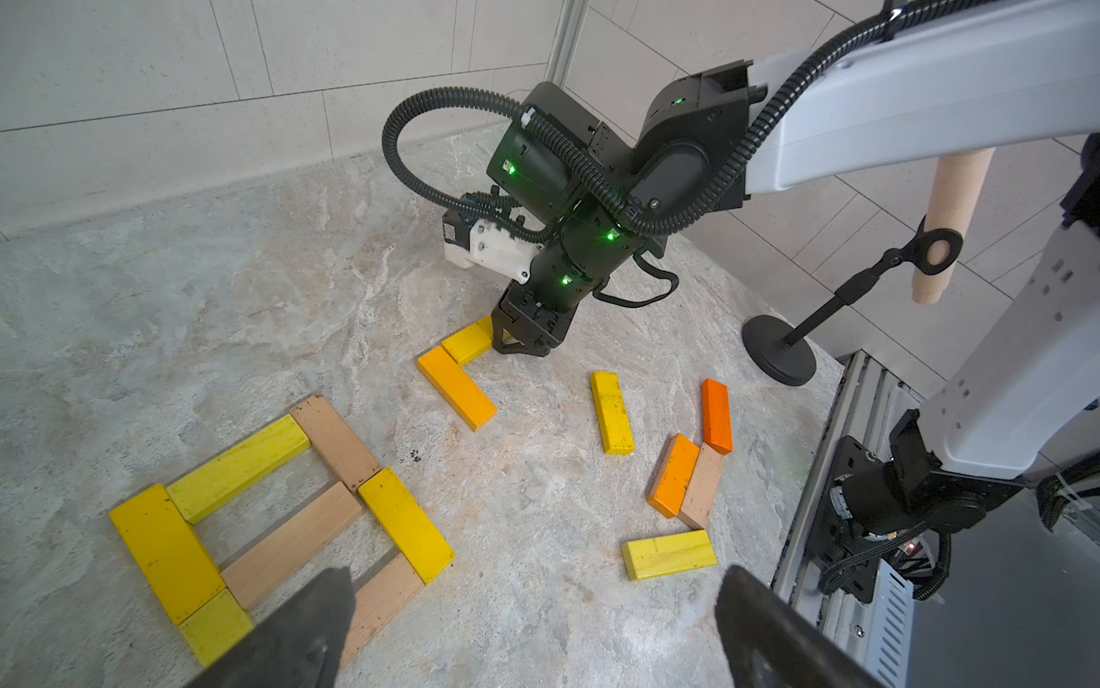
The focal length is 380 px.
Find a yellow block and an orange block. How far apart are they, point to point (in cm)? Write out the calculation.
Yellow block: pixel (204, 491), depth ≈ 27.9 cm
Orange block: pixel (678, 464), depth ≈ 40.6 cm
Offset across the image ≈ 39.2 cm
Depth offset = 40.6 - 27.9 = 12.7 cm
Straight-line distance = sqrt(offset across the image^2 + depth offset^2) = sqrt(39.2^2 + 12.7^2) = 41.2 cm
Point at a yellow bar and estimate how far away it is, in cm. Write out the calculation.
Pixel: (173, 560)
Edges: (134, 497), (201, 606)
Apparent size = sqrt((201 - 134)^2 + (606 - 497)^2) = 128 px
Actual size ≈ 8.8 cm
Distance from the camera = focal length * actual size / apparent size = 380 * 8.8 / 128 = 26.1 cm
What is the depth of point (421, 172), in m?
0.561
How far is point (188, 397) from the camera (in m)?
0.319
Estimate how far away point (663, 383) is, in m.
0.478
